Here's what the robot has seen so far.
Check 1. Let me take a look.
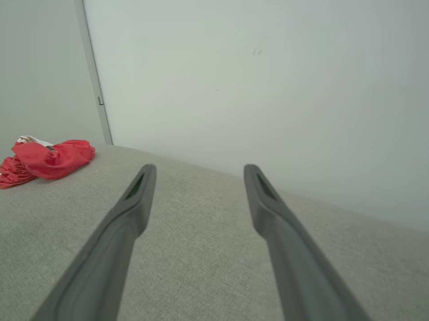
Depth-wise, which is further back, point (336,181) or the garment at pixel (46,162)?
Point (336,181) is the more distant one.
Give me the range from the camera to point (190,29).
Point (190,29) sits about 58.1 cm away.
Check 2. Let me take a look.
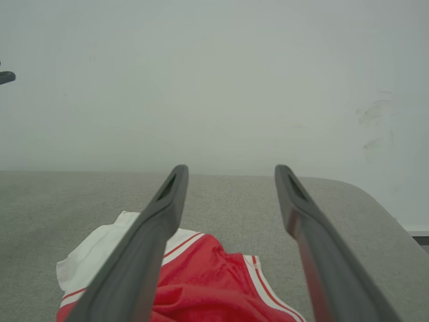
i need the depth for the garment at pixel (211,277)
I'd say 24.4 cm.
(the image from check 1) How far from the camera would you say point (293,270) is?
Around 6.4 cm.
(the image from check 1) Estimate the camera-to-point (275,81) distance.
About 51.7 cm from the camera.
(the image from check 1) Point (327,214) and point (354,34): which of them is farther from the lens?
Point (354,34) is further away.
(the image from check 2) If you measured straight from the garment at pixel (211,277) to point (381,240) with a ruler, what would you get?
About 25.6 cm apart.
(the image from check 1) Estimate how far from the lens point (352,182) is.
That's 50.5 cm.
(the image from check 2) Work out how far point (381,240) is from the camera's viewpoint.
Approximately 30.1 cm.
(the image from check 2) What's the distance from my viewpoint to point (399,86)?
Point (399,86) sits about 51.6 cm away.
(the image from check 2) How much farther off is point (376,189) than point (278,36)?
About 13.0 cm further away.
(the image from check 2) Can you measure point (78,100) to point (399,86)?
Estimated: 86.8 cm.
